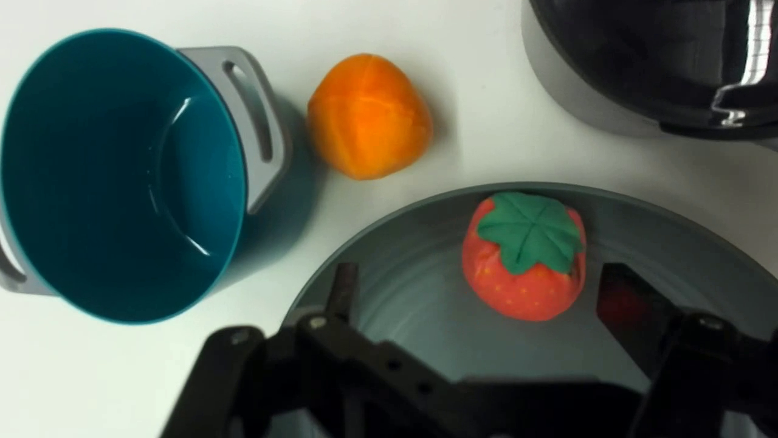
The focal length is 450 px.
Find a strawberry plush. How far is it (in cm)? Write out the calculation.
Pixel: (525, 239)
Edge pixels: (514, 318), (535, 195)
Size in pixels = √((535 - 514)² + (318 - 195)²) = 125 px
True size ≈ 4.9 cm
Depth = focal length · true size / size in pixels = 450 · 4.9 / 125 = 17.6 cm
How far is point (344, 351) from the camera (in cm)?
9.8
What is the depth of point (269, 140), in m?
0.163
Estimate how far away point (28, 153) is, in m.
0.191
